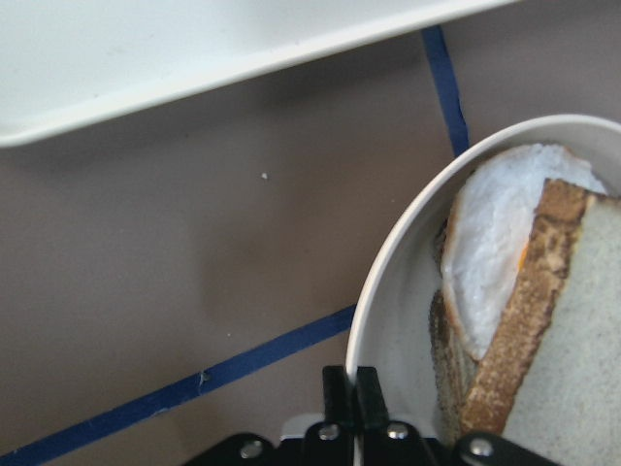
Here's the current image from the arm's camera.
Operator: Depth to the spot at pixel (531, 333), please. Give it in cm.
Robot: 17.0 cm.
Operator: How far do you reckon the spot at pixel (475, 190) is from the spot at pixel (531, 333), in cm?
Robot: Around 6.0 cm.
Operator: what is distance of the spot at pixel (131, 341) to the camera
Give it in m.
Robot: About 0.178 m.
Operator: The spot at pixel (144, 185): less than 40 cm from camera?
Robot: Yes.
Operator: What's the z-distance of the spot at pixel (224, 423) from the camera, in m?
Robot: About 0.191 m.
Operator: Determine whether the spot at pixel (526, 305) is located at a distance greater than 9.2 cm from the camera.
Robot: Yes.
